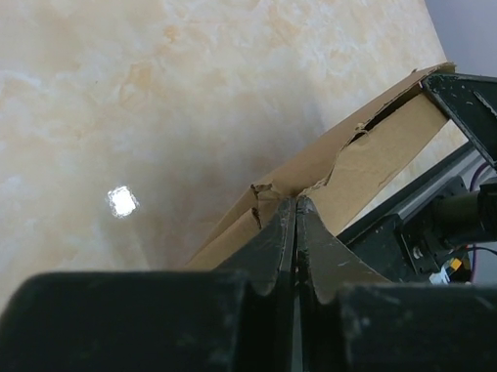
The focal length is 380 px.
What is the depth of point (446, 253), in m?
0.466
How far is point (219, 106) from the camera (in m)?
0.307
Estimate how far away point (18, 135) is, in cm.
20.9
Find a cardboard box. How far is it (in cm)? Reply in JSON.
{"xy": [341, 170], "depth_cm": 18.4}
